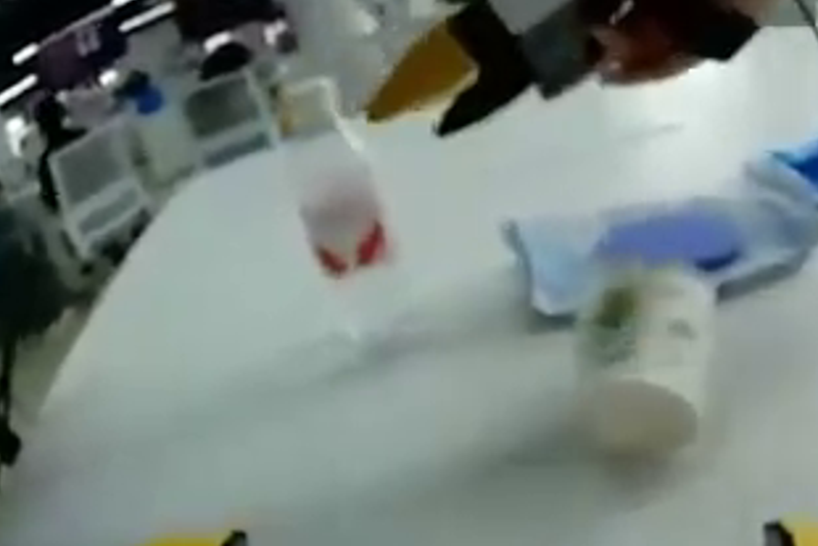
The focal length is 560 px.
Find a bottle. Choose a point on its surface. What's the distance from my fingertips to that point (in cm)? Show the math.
Where the fingertips would meet: pixel (479, 512), depth ≈ 12.4 cm
Bottle: pixel (333, 180), depth ≈ 31.0 cm
Forward = object depth - fingertip depth = 31.0 - 12.4 = 18.6 cm
Right of the fingertips ≈ -8.8 cm
Down from the fingertips ≈ -11.7 cm
Straight-line distance = √(forward² + right² + down²) = √(18.6² + (-8.8)² + (-11.7)²) = 23.7 cm
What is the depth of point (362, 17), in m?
2.490
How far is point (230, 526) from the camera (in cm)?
26.1
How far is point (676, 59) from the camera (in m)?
0.258
